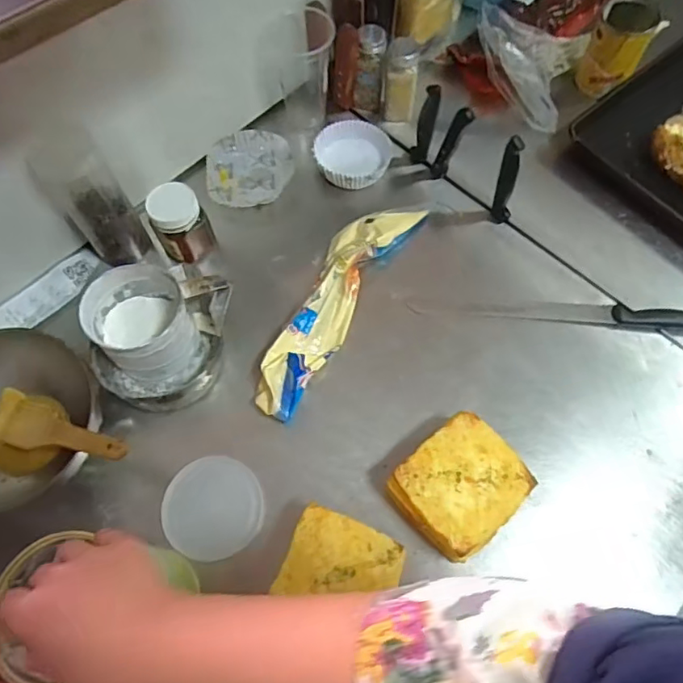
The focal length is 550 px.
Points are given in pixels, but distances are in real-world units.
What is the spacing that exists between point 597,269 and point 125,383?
0.634 meters

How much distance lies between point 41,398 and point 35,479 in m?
0.094

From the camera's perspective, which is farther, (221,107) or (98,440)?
(221,107)

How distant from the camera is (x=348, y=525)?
1.809ft

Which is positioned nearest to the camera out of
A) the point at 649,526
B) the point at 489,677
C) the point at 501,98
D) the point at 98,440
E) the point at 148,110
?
the point at 489,677

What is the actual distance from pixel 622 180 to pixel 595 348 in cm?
24.6

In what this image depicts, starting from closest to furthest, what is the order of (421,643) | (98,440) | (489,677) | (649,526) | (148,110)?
1. (489,677)
2. (421,643)
3. (98,440)
4. (649,526)
5. (148,110)

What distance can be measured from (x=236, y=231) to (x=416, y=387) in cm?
33.3

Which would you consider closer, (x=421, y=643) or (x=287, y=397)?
(x=421, y=643)

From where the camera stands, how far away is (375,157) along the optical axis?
0.791 m

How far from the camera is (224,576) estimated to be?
609mm

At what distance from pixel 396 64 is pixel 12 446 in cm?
66.8

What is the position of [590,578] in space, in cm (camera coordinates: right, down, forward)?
(26.7, 25.4, 59.1)

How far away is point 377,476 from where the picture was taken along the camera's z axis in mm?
634

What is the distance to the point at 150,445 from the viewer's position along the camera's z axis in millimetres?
685

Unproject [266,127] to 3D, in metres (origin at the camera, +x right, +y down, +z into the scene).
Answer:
(-0.110, -0.311, 0.801)

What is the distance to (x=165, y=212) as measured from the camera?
2.199ft

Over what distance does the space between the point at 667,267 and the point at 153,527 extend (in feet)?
2.381

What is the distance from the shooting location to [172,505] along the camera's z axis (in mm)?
631

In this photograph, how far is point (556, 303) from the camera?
28.02 inches

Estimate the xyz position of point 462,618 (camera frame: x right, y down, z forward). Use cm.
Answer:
(5.7, 13.1, 26.1)

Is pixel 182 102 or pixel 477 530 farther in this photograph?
pixel 182 102

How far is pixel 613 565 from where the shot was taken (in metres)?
0.596
